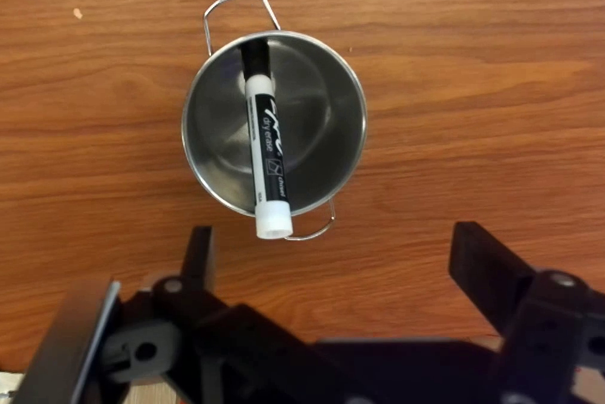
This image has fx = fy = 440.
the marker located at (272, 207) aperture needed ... 1.4 cm
